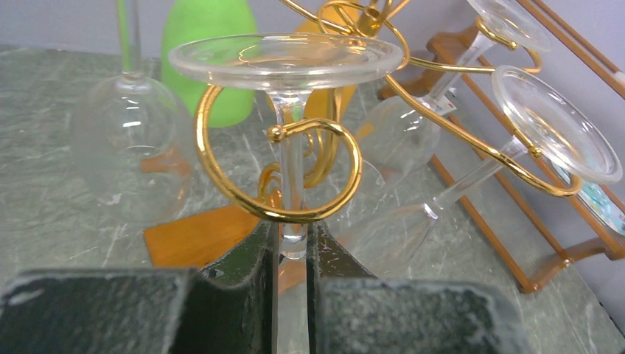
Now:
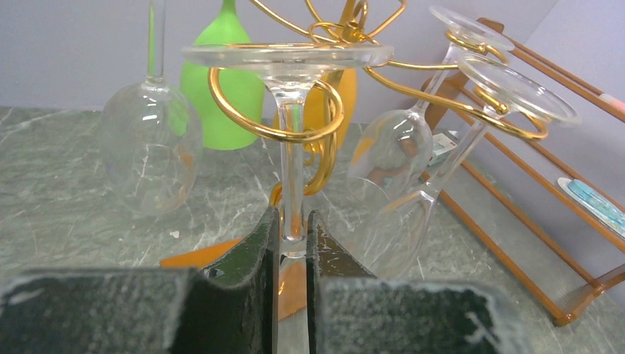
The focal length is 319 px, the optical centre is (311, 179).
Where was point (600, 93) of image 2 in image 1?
[615, 70]
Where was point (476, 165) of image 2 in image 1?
[470, 128]
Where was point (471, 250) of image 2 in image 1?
[454, 218]
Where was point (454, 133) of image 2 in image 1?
[453, 90]
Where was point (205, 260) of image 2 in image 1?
[190, 230]
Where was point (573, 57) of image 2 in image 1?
[593, 19]
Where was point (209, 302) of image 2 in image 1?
on the gripper
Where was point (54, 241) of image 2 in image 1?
[26, 206]
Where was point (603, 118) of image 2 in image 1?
[608, 91]
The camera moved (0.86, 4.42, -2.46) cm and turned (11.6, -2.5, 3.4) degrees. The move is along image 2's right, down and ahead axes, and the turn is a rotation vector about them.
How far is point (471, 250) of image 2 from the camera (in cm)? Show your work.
Same point in image 1: (454, 218)
Lens distortion: small
With the camera's turn undone = (454, 218) rotated by (-11.6, 2.5, -3.4) degrees = (482, 278)
Parallax in y = 278 - 250 = 28 px
Pixels from centre = 278 - 179 = 99 px
Depth = (focal length * move down - pixels from centre * move ahead) / parallax = (319 * 4.42 - 99 * (-2.46)) / 28 = (1409.98 - (-243.54)) / 28 = 1653.52 / 28 = 59.1 cm
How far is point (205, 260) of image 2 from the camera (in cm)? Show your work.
Same point in image 1: (190, 230)
Lens distortion: small
With the camera's turn undone = (190, 230) rotated by (-11.6, 2.5, -3.4) degrees = (205, 305)
Parallax in y = 305 - 260 = 45 px
Pixels from centre = 305 - 179 = 126 px
Depth = (focal length * move down - pixels from centre * move ahead) / parallax = (319 * 4.42 - 126 * (-2.46)) / 45 = (1409.98 - (-309.96)) / 45 = 1719.94 / 45 = 38.2 cm
